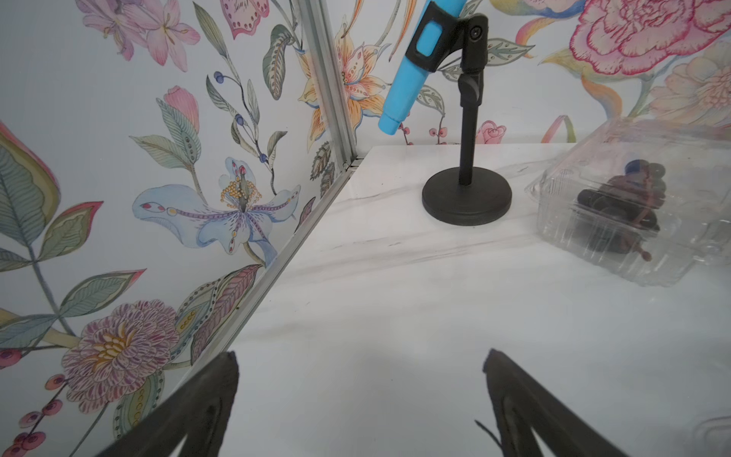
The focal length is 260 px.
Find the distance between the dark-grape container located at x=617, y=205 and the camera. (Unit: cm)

21.4 centimetres

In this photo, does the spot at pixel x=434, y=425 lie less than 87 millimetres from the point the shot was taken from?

no

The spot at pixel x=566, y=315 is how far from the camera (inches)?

8.3 inches

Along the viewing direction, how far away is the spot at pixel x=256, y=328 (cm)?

26.0 centimetres

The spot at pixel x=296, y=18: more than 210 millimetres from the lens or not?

yes

